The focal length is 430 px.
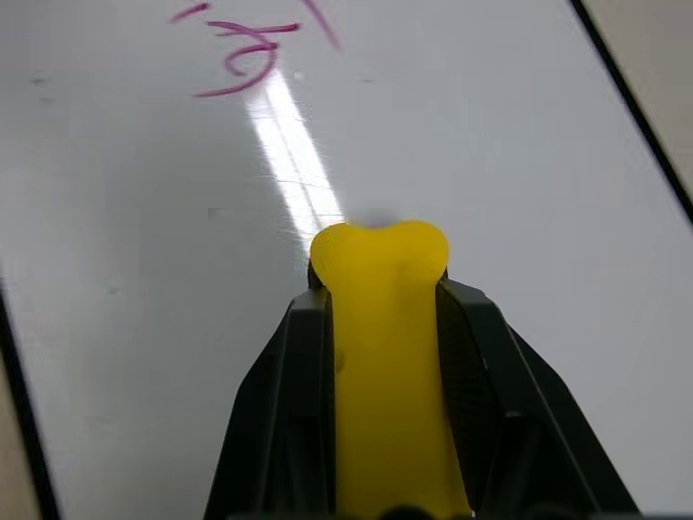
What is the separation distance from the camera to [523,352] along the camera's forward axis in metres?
0.07

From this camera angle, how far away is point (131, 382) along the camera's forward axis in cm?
10.5

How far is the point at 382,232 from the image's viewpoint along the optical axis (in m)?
0.10

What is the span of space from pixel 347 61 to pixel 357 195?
42 mm

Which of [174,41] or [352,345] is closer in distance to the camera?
[352,345]

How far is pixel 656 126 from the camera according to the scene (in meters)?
0.14

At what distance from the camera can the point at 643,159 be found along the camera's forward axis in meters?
0.13

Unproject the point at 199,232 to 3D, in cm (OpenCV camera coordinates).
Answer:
(-3.8, -0.7, 11.4)

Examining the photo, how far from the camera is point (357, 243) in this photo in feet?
0.31

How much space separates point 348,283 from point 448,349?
0.03 meters

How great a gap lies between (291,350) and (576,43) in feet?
0.45

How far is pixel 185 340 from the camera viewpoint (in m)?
0.11

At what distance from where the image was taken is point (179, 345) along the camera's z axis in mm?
108

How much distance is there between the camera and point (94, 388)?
10.4cm

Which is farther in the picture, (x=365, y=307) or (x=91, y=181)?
(x=91, y=181)

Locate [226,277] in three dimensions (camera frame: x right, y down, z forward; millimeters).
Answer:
(-30, 5, 113)

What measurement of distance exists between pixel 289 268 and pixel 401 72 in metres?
0.07

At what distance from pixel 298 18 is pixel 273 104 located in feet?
0.10

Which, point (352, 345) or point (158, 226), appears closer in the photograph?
point (352, 345)

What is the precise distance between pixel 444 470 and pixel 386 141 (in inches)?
3.40

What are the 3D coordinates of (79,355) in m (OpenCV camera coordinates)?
(-0.065, 0.024, 0.105)
